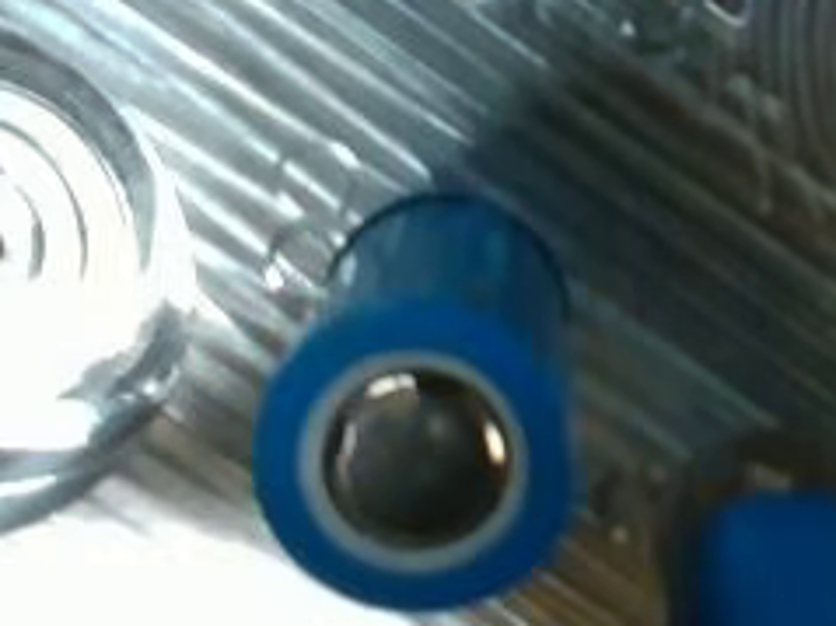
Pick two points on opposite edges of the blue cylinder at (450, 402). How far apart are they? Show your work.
Actual size ≈ 1.6 cm
Edges: (267, 402), (564, 402)
Size in the image = 564 - 267 = 297 px
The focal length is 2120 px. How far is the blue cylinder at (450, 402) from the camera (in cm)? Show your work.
Distance = focal length × actual size / size in the image = 2120 × 1.6 / 297 = 11.4 cm
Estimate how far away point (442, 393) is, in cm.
11.9
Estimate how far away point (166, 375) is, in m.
0.17
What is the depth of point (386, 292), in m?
0.12
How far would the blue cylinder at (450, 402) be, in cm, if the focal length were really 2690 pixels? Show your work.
Distance = focal length × actual size / size in the image = 2690 × 1.6 / 297 = 14.5 cm
